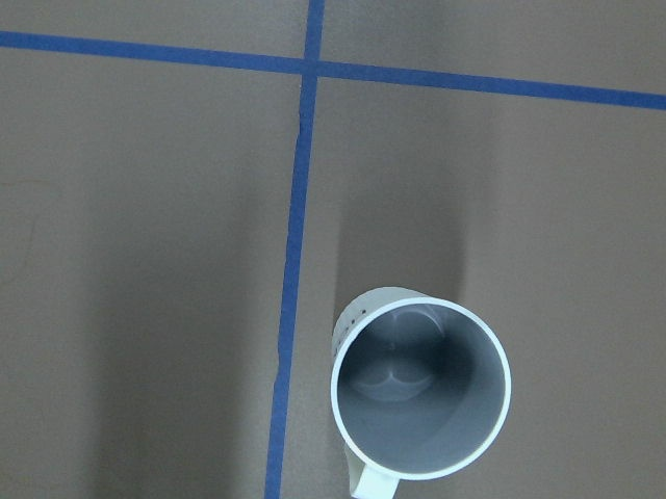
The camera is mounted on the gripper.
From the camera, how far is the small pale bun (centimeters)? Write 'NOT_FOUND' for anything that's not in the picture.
NOT_FOUND
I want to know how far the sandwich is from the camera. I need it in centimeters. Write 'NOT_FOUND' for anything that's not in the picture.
NOT_FOUND
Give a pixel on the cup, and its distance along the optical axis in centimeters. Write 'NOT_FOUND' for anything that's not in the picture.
(421, 388), 31.0 centimeters
